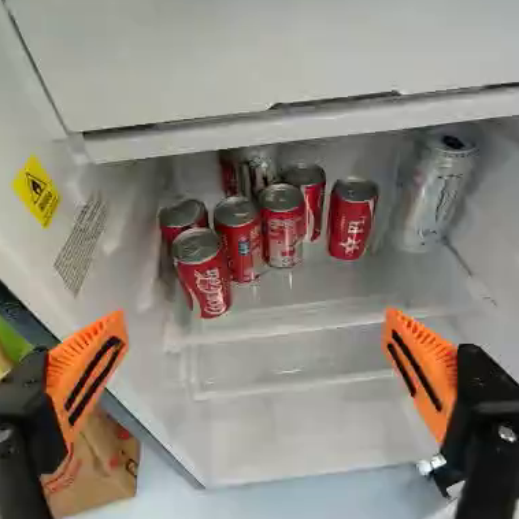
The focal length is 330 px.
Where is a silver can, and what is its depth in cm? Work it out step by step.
Pixel: (434, 186)
Edges: (404, 249), (457, 135)
Span in pixels = √((457 − 404)² + (249 − 135)²) = 126 px
Real span ≈ 15.4 cm
Distance from the camera = focal length × real span ÷ span in pixels = 330 × 15.4 ÷ 126 = 40.3 cm
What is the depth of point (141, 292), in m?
0.33
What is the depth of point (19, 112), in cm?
17.4
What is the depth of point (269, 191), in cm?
40.7
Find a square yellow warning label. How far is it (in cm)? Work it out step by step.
Pixel: (33, 185)
Edges: (22, 170), (54, 211)
Span in pixels = √((54 − 22)² + (211 − 170)²) = 52 px
Real span ≈ 2.9 cm
Distance from the camera = focal length × real span ÷ span in pixels = 330 × 2.9 ÷ 52 = 18.4 cm
